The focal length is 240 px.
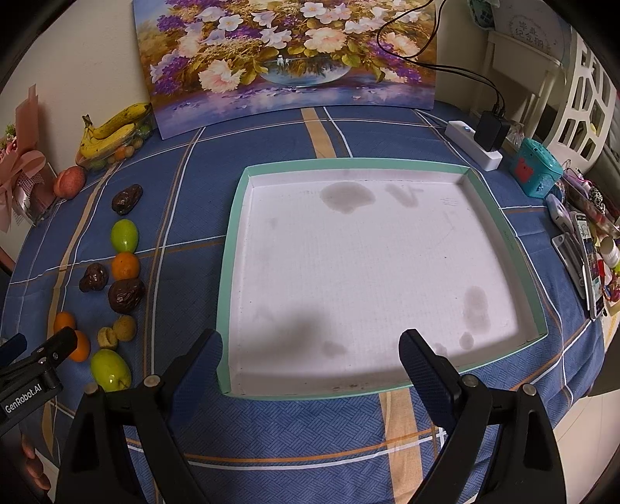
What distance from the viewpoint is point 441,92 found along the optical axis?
0.42m

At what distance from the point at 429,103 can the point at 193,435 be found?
63.8 cm

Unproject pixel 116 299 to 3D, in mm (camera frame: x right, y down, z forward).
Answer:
(-188, 32, 175)

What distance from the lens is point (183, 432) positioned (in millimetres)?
137

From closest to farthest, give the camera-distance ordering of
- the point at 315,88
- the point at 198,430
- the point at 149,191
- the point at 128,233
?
the point at 198,430
the point at 128,233
the point at 149,191
the point at 315,88

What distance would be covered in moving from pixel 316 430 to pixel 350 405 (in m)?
0.03

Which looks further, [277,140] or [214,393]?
[277,140]

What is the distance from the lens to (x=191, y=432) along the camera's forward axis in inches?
5.44

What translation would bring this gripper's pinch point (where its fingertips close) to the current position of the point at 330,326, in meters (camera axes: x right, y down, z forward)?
(0.016, 0.010, 0.051)

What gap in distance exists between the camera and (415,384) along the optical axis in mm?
85

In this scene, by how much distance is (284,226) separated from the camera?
0.23 metres

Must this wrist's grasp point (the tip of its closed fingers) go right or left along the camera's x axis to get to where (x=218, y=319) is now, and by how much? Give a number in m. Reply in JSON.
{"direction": "left", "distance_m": 0.067}

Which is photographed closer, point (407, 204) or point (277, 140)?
point (407, 204)

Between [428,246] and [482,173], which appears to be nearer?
[428,246]

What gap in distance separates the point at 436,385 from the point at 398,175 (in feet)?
0.81

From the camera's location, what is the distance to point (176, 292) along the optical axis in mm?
202

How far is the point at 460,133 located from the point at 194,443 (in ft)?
1.76

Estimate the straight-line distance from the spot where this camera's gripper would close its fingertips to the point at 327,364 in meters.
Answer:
0.05

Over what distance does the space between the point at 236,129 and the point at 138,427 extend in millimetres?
416

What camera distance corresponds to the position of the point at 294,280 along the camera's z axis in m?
0.20

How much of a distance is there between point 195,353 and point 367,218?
0.20 meters

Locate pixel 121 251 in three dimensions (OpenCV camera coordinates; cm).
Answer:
(-21.4, -1.7, 21.0)

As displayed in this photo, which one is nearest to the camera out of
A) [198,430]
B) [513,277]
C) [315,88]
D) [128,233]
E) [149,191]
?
[198,430]

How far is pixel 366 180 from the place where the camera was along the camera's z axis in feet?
0.85

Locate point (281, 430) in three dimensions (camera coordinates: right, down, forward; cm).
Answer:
(-2.0, 11.8, 14.2)

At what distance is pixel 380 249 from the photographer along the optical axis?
21.3cm

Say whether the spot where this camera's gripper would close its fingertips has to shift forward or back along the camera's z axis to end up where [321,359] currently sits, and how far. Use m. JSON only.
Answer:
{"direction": "forward", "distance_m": 0.039}
